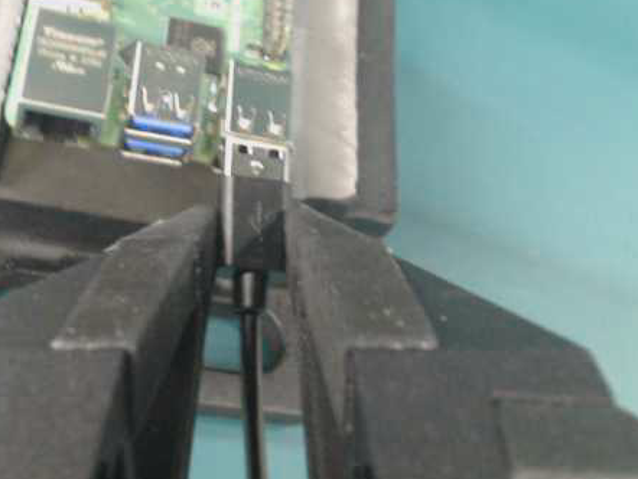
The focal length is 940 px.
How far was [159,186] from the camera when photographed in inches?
8.64

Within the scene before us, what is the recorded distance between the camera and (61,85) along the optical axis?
0.571ft

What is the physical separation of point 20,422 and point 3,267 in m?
0.152

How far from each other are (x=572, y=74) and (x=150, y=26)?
0.188 meters

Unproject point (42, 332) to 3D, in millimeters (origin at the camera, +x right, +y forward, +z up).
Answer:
(-28, 94, -9)

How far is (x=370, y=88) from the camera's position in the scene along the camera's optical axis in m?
0.233

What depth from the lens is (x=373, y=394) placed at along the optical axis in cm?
8.5

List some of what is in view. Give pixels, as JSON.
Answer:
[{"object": "USB", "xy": [259, 205]}]

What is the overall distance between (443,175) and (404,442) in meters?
0.226

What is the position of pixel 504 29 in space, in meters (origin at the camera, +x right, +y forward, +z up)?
(0.067, 0.345, 0.076)

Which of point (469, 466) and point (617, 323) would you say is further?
point (617, 323)

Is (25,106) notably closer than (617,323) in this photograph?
Yes

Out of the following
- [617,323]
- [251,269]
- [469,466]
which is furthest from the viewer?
[617,323]

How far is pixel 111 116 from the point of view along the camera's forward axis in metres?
0.189

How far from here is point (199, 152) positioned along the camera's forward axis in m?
0.194

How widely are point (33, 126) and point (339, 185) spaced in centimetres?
6.7

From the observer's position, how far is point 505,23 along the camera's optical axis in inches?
13.67

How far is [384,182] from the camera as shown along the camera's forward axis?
0.725ft
